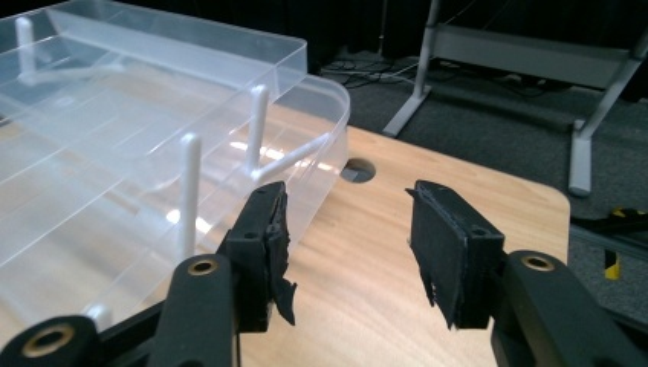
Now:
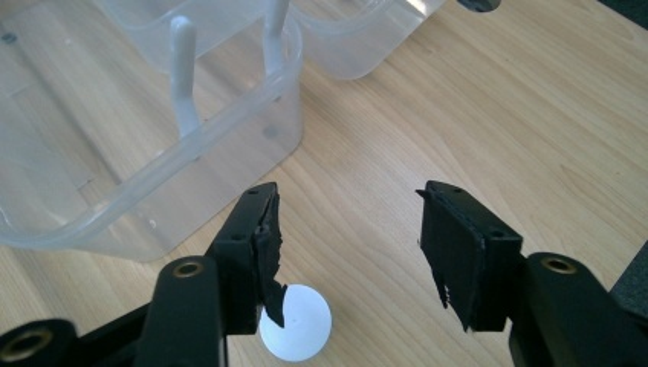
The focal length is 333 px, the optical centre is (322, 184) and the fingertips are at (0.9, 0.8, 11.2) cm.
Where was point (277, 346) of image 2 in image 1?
out of view
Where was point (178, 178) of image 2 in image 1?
out of view
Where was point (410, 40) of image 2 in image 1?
[315, 219]
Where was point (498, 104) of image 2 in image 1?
[401, 254]
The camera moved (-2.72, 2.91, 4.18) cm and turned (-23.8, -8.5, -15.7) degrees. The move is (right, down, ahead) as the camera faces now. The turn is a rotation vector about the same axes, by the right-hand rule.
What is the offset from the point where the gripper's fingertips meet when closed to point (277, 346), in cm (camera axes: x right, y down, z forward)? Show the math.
In image 1: out of view, so can't triangulate
Depth by eye ≈ 17.7 cm
Right of the camera = (x - centre x) · depth / focal length = (277 - 322) · 17.7 / 333 = -2.4 cm
Down from the camera = (y - centre y) · depth / focal length = (346 - 184) · 17.7 / 333 = 8.6 cm
From the fingertips = (right, down, depth) - fingertips = (-2.4, 8.6, 17.7) - (0.9, 0.8, 11.2) = (-3.3, 7.8, 6.5) cm
Would the fingertips close on that exact spot? no
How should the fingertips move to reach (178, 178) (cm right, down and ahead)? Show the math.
In image 1: out of view, so can't triangulate
Depth by eye ≈ 18.6 cm
Right of the camera = (x - centre x) · depth / focal length = (178 - 322) · 18.6 / 333 = -8.0 cm
Down from the camera = (y - centre y) · depth / focal length = (178 - 184) · 18.6 / 333 = -0.3 cm
From the fingertips = (right, down, depth) - fingertips = (-8.0, -0.3, 18.6) - (0.9, 0.8, 11.2) = (-8.9, -1.1, 7.4) cm
Would the fingertips close on that exact spot? no
